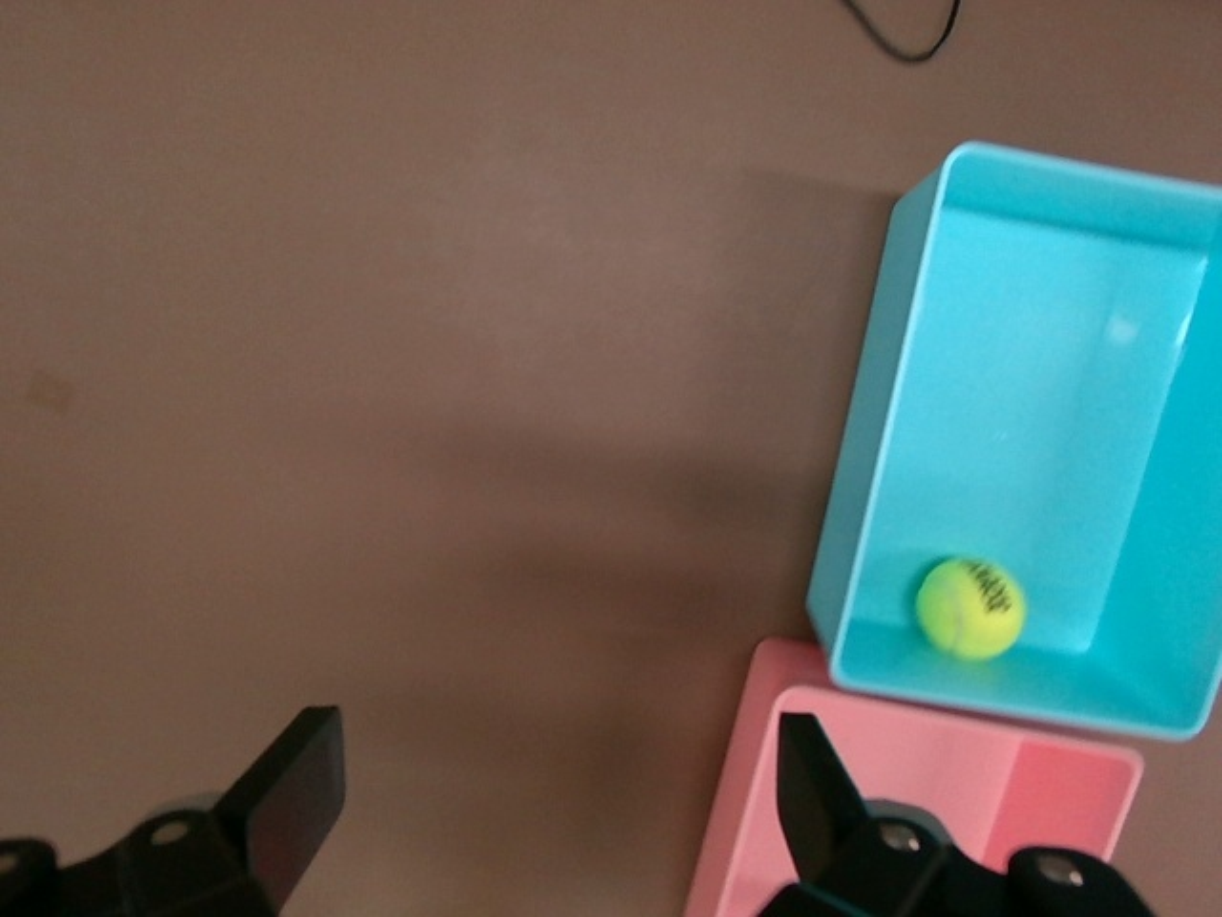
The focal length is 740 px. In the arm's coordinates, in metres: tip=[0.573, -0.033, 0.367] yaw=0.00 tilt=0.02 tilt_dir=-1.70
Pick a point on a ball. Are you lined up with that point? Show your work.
Ball: at (969, 602)
Where the gripper would land: (597, 474)
Gap right in the picture: about 0.248 m
Gap up in the picture: about -0.081 m
Picture right, in the arm's axes = (cos(yaw), sin(yaw)) = (cos(0.00), sin(0.00)) = (1.000, 0.000)
Picture up, in the arm's axes = (-sin(yaw), cos(yaw)) = (0.000, 1.000)
Move = gap right * picture right + gap up * picture up = 0.248 * (1.000, 0.000) + (-0.081) * (0.000, 1.000) = (0.248, -0.081) m
Goal = tip + move = (0.573, -0.033) + (0.248, -0.081) = (0.821, -0.114) m
Length of the move = sqrt(0.248^2 + (-0.081)^2) = 0.261 m
Lined up (within 0.02 m)? 0.261 >= 0.02, so no
